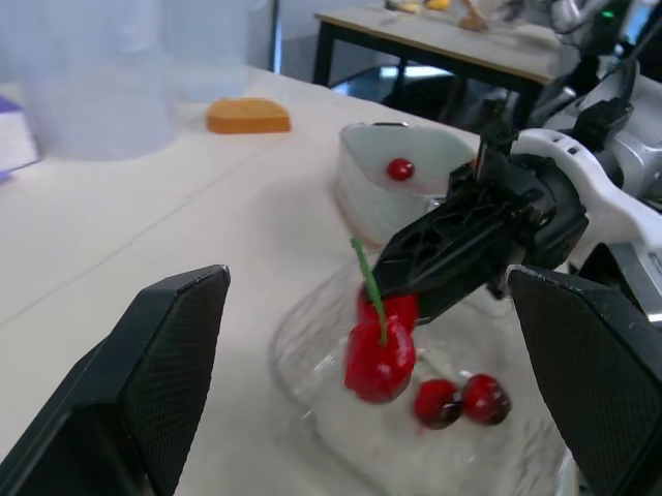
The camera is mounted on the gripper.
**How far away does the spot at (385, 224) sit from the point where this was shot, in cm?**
It's roughly 38.1 cm from the lens.

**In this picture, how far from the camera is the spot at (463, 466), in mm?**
About 249 mm.

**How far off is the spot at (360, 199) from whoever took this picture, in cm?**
The camera is 38.9 cm from the spot at (360, 199).

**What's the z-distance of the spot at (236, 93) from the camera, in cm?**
Looks like 66.1 cm.

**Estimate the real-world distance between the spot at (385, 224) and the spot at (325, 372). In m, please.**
Around 0.156 m, point to point.

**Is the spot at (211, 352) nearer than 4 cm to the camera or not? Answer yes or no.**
No.

